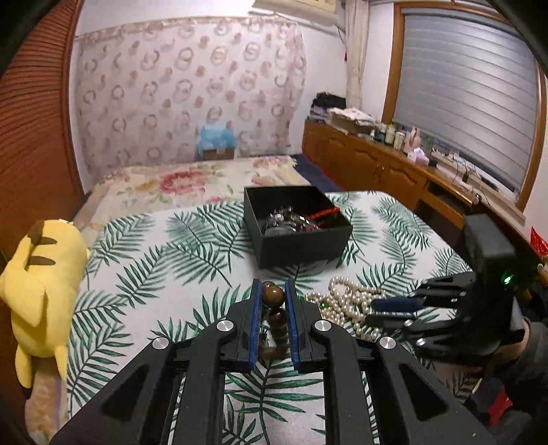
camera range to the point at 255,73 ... 161.0 cm
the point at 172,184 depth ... 104.0 cm
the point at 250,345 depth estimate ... 7.2 cm
